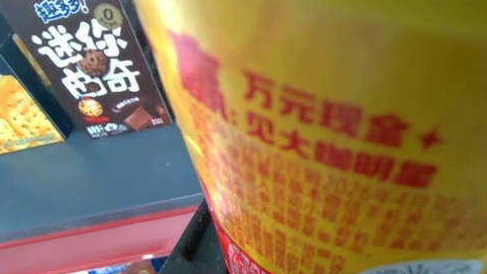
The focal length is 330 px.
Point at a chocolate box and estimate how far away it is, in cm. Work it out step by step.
Position in the image: (18, 119)
Edges: (4, 35), (22, 149)
Size in pixels = √((22 - 4)² + (149 - 35)²) = 115 px
Actual size ≈ 11.5 cm
Distance from the camera = focal length · actual size / size in pixels = 330 · 11.5 / 115 = 33.0 cm
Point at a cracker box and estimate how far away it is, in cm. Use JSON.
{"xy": [73, 27], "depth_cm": 26.6}
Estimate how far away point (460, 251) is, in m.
0.046
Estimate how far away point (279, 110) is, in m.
0.035
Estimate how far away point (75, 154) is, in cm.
33.5
